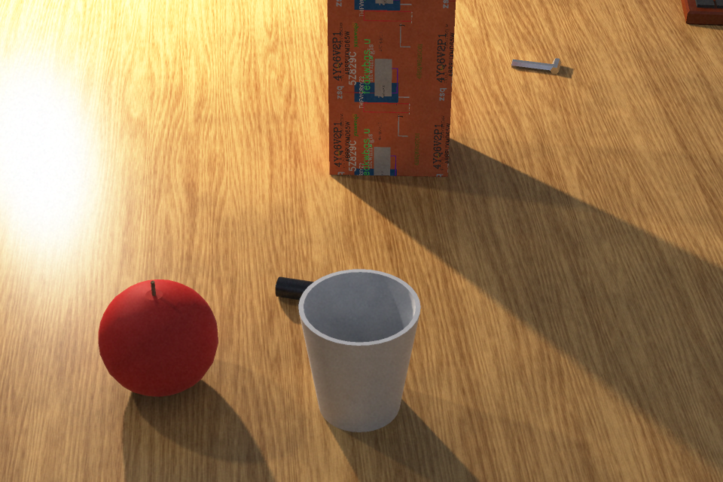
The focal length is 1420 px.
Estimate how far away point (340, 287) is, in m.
0.89
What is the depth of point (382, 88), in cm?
107.7
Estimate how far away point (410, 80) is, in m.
1.07
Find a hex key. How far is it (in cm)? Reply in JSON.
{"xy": [538, 65], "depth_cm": 125.8}
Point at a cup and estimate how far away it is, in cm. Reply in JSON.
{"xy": [359, 369], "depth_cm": 84.7}
